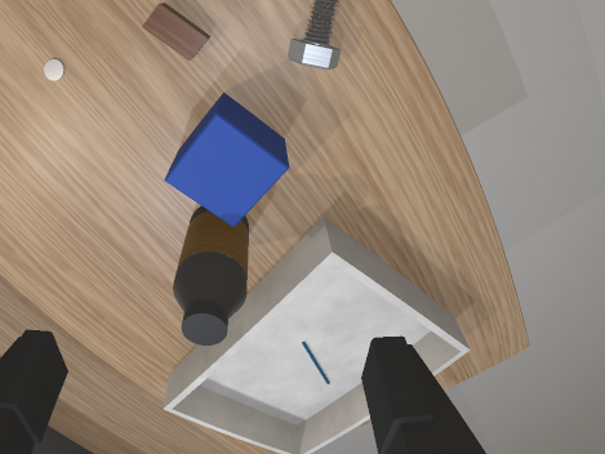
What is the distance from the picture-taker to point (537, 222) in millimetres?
1168

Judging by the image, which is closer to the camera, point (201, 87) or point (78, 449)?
point (201, 87)

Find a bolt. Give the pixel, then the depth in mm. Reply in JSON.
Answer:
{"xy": [319, 32], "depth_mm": 263}

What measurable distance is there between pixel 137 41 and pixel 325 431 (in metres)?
0.48

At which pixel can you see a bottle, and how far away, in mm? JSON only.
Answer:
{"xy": [212, 276], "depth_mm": 268}

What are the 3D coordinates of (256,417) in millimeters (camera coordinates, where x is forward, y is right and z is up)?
(495, -57, -246)

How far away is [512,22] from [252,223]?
35.47 inches

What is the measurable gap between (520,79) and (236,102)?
92.5cm

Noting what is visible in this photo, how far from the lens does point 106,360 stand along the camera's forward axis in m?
0.44

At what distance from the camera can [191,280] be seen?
0.27m

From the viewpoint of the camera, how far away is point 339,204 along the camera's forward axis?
0.36 meters

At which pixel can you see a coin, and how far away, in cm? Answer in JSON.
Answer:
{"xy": [54, 70], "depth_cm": 26.8}

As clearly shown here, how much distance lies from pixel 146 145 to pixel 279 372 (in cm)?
29.9

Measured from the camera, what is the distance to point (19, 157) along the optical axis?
30.2 centimetres

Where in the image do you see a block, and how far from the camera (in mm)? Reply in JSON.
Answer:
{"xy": [228, 161], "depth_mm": 265}

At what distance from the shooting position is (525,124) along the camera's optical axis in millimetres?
996

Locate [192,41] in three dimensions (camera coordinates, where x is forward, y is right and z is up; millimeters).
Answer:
(259, -72, 128)

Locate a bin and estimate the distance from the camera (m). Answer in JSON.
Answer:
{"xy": [333, 329], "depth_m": 0.435}

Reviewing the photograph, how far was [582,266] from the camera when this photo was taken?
50.79 inches

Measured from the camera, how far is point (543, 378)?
1.65 m
